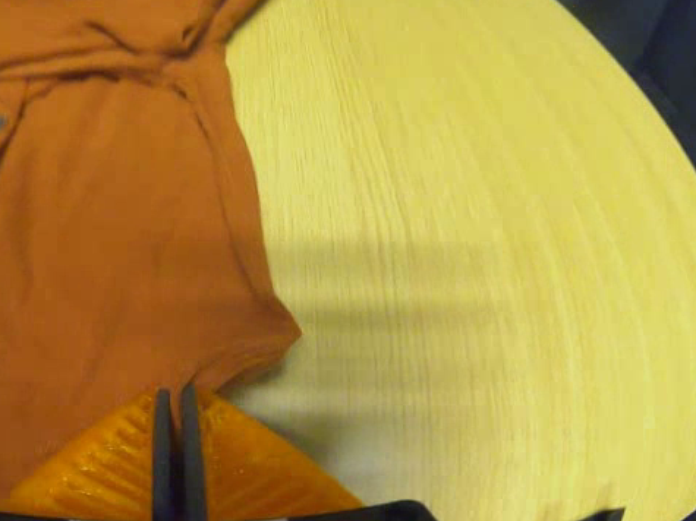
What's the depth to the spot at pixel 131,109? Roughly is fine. approx. 26 centimeters
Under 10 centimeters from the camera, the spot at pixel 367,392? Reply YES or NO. NO
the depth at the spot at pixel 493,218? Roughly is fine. approx. 27 centimeters
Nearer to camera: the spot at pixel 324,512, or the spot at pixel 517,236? the spot at pixel 324,512
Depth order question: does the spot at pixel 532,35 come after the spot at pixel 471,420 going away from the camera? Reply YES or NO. YES
